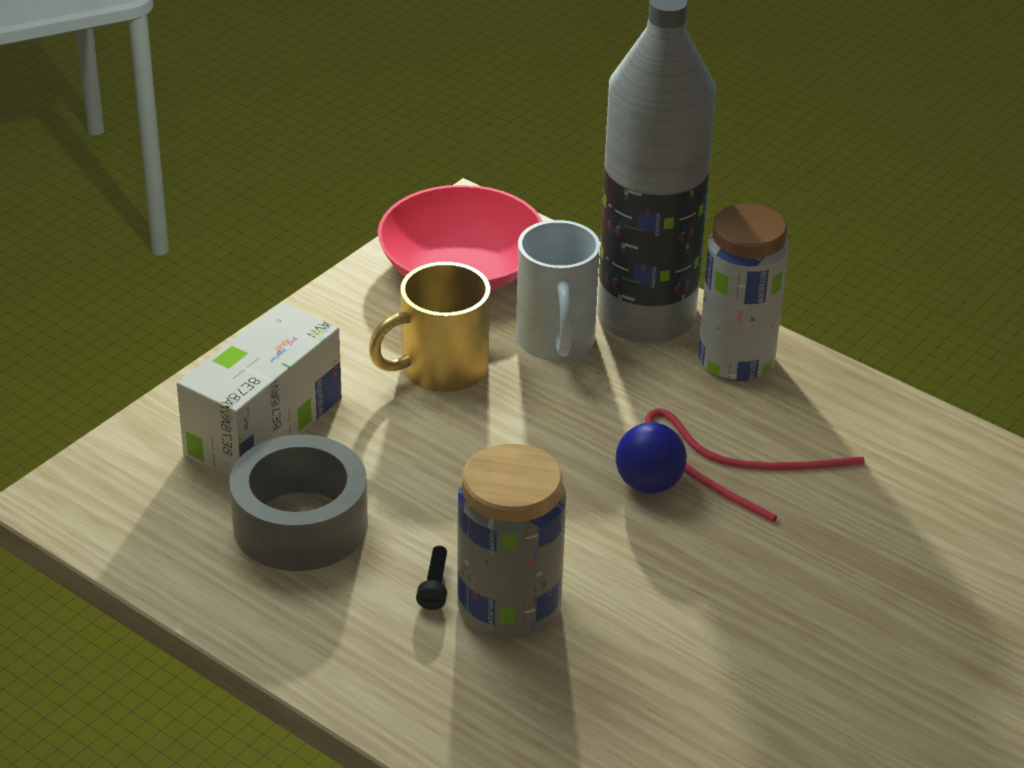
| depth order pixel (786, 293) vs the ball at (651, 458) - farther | pixel (786, 293) |
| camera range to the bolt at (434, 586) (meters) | 1.70 |
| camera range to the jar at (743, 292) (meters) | 1.87 |
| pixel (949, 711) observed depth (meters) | 1.64 |
